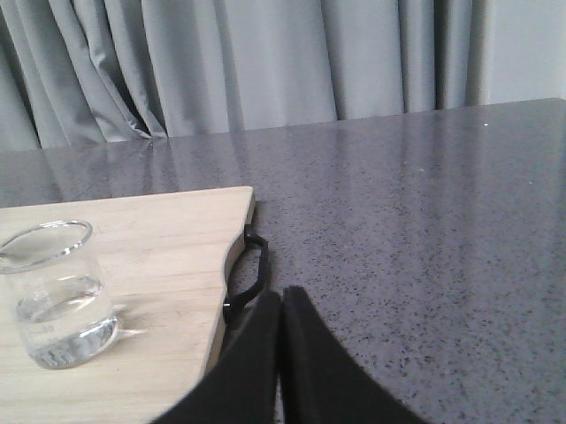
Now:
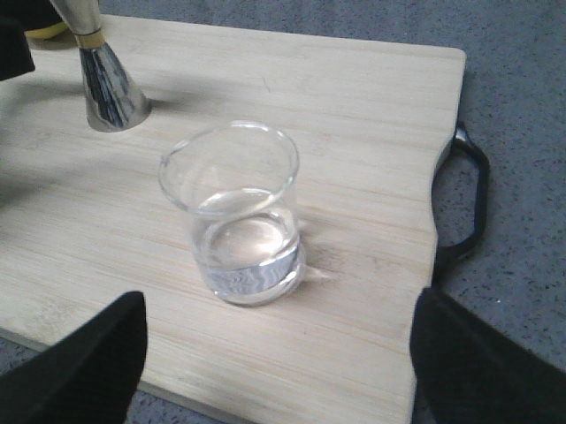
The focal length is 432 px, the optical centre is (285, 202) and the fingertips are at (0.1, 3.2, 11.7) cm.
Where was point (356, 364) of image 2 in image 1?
[158, 375]
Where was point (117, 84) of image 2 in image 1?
out of view
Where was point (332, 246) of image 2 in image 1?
[146, 313]
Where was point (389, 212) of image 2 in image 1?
[191, 283]
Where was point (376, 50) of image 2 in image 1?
[187, 196]
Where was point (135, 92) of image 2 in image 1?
out of view
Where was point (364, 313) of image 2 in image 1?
[167, 345]
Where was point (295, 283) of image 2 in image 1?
[113, 342]
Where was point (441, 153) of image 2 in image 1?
[233, 243]
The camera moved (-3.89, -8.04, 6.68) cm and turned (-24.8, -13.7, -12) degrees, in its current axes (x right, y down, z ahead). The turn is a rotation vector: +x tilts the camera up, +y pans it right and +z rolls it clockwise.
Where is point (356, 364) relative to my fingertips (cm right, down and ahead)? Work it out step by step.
Same point in image 1: (158, 375)
Lens distortion: small
Corrected for the turn = (158, 375) rotated by (24.8, 13.7, 12) degrees = (259, 161)
Shift in y = 161 − 364 = -203 px
Pixels from centre = 161 − 202 = -41 px
Depth = (focal length × move down − pixels from centre × move ahead) / shift = (432 × (-8.04) − (-41) × 6.68) / (-203) = (-3473.28 − (-273.88)) / (-203) = -3199.4 / (-203) = 15.8 cm
Right of the camera = (x − centre x) × depth / focal length = (356 − 285) × 15.8 / 432 = 2.6 cm
Down from the camera = (y − centre y) × depth / focal length = (364 − 202) × 15.8 / 432 = 5.9 cm
Offset = (right, down, depth) − fingertips = (2.6, 5.9, 15.8) − (0.1, 3.2, 11.7) = (2.5, 2.7, 4.1) cm
Would closing now pinch that exact spot? no
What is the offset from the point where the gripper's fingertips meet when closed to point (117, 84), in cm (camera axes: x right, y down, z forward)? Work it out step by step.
Same point in image 1: out of view, so can't triangulate
Estimated depth ≈ 26.1 cm
Right of the camera = (x − centre x) × depth / focal length = (117 − 285) × 26.1 / 432 = -10.2 cm
Down from the camera = (y − centre y) × depth / focal length = (84 − 202) × 26.1 / 432 = -7.1 cm
Offset = (right, down, depth) − fingertips = (-10.2, -7.1, 26.1) − (0.1, 3.2, 11.7) = (-10.3, -10.3, 14.4) cm
Would closing now pinch that exact spot? no
